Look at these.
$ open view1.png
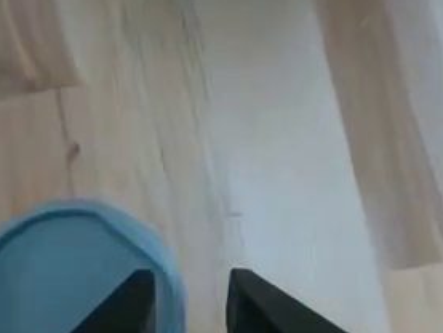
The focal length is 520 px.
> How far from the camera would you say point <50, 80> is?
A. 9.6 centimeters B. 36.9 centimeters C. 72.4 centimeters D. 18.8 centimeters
D.
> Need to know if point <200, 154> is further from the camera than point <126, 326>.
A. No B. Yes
B.
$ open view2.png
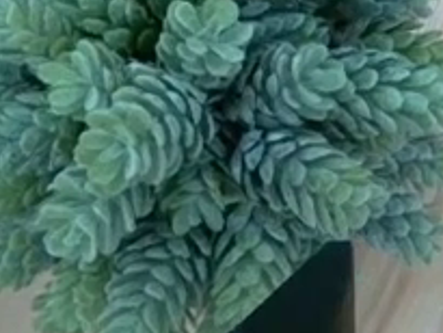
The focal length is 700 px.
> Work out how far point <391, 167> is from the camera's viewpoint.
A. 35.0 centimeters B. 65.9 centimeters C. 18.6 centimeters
C.
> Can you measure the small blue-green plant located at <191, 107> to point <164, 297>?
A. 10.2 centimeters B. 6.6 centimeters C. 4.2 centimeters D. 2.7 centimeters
C.
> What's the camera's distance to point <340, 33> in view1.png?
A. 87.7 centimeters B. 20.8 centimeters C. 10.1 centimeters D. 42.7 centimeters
B.
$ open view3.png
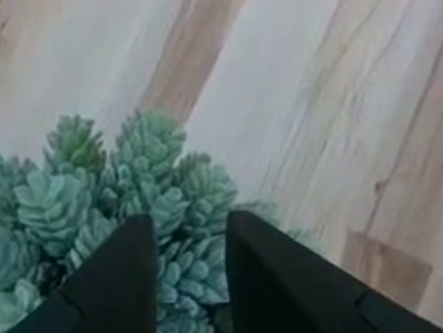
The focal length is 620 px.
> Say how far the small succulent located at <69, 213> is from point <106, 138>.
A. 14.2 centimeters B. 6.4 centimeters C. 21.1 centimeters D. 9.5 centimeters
A.
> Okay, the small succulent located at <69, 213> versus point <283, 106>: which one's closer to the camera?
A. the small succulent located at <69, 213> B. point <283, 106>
A.
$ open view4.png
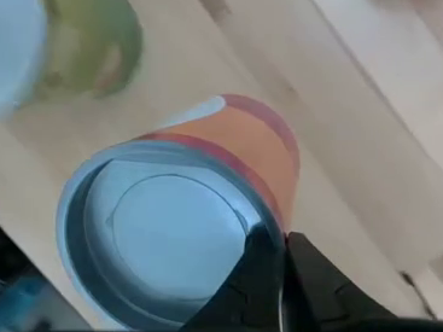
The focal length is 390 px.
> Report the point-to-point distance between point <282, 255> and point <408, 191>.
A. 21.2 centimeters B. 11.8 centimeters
A.
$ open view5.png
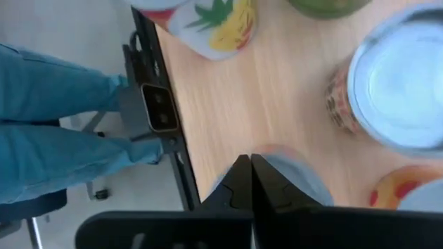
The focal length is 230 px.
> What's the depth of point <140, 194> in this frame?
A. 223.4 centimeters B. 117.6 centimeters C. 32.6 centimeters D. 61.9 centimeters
B.
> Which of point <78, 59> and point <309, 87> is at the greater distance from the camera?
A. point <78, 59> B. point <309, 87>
A.
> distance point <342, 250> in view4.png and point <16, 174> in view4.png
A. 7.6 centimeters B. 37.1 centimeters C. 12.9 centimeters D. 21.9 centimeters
D.
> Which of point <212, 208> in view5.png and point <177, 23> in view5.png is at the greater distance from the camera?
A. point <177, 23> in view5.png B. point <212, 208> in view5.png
A.
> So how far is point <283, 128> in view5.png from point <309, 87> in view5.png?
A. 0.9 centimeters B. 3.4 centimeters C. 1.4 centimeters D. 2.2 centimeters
B.
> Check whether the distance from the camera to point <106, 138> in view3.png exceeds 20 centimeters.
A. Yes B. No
A.
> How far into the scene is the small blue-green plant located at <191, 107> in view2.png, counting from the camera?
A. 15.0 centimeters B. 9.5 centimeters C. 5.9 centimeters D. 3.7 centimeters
A.
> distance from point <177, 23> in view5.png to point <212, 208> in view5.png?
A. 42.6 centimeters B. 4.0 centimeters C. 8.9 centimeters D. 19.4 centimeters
C.
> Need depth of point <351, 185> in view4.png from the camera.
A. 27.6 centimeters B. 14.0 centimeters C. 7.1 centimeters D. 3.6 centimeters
A.
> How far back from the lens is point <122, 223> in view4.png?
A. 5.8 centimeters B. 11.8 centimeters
B.
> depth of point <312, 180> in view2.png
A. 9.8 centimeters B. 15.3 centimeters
B.
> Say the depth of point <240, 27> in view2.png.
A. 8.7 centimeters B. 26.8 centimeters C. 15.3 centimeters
C.
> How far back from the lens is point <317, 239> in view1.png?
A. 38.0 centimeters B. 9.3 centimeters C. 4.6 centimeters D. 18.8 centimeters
D.
